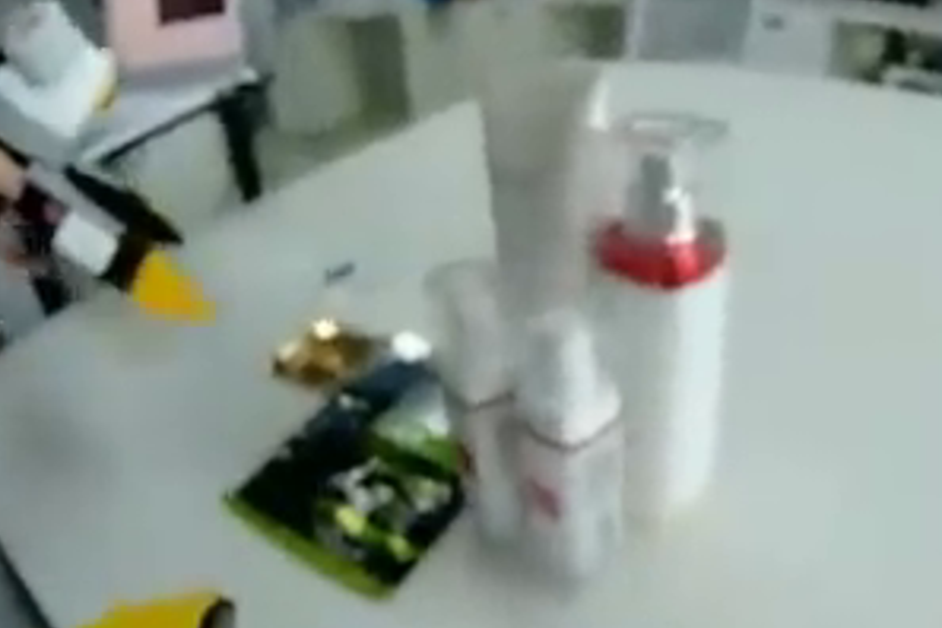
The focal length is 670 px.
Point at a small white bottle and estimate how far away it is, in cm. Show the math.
Location: (572, 420)
Edges: (517, 448), (621, 442)
Span in pixels = sqrt((621 - 517)^2 + (448 - 442)^2) = 104 px
Real span: about 3.5 cm
Depth = focal length * real span / span in pixels = 670 * 3.5 / 104 = 22.5 cm
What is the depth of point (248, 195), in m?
0.893
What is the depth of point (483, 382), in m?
0.225
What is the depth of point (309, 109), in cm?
345.6
